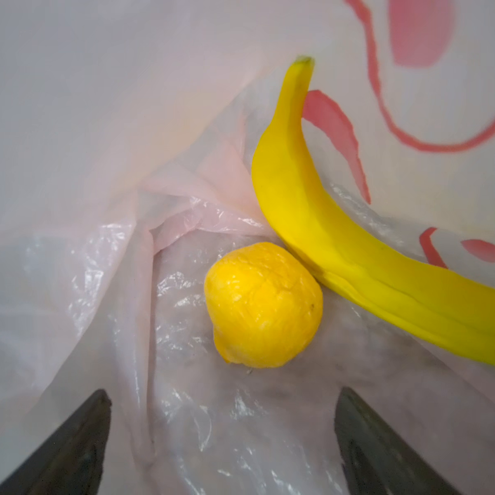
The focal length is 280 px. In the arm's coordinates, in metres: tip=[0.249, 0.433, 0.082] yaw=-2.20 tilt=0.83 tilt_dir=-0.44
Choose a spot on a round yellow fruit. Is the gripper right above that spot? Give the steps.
Round yellow fruit: pixel (261, 304)
Where the gripper would land: (243, 383)
Gap right in the picture ≈ 0.015 m
Gap up in the picture ≈ 0.032 m
Picture right, in the arm's axes = (cos(yaw), sin(yaw)) = (cos(-2.20), sin(-2.20)) = (-0.589, -0.808)
Picture up, in the arm's axes = (-sin(yaw), cos(yaw)) = (0.808, -0.589)
Move = gap right × picture right + gap up × picture up = 0.015 × (-0.589, -0.808) + 0.032 × (0.808, -0.589) = (0.017, -0.031) m
Goal = tip + move = (0.249, 0.433) + (0.017, -0.031) = (0.266, 0.402) m
Distance to move = √(0.017² + (-0.031)²) = 0.035 m
Lined up (within 0.02 m)? 0.035 ≥ 0.02, so no
